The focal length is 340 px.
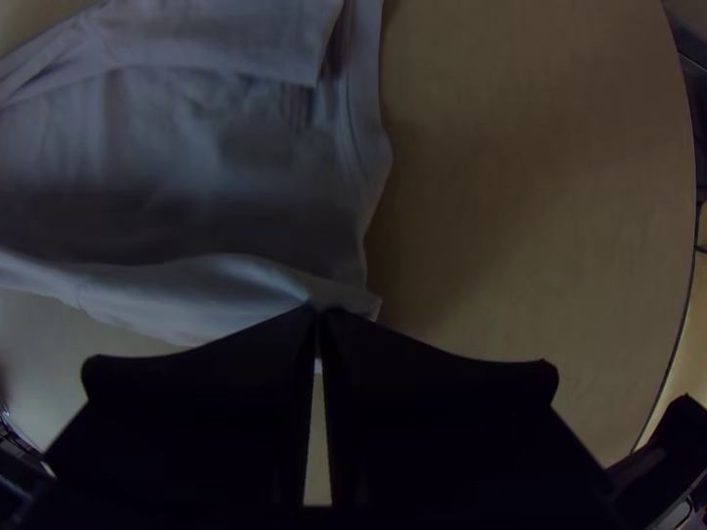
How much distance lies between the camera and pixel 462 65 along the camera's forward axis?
183 mm

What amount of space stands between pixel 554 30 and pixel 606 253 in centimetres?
17.2

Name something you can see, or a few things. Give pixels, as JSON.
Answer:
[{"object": "cloth", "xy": [194, 285]}]

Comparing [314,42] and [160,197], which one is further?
[160,197]

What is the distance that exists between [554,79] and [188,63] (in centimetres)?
25.6

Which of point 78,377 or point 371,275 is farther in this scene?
point 78,377

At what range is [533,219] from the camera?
0.669 feet

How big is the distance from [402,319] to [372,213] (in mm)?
73

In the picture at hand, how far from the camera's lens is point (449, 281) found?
21.4 centimetres

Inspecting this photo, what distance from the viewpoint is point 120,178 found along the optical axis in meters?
0.202

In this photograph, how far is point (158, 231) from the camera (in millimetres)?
193

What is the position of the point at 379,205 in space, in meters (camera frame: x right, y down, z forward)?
(0.016, -0.036, 0.205)

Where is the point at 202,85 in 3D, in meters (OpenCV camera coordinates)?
(-0.100, -0.119, 0.186)

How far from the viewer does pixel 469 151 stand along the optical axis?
196 millimetres

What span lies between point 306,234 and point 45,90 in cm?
28.9

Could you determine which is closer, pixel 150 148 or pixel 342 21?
pixel 342 21

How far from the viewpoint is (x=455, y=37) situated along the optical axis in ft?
0.587

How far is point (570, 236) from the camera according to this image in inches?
8.09
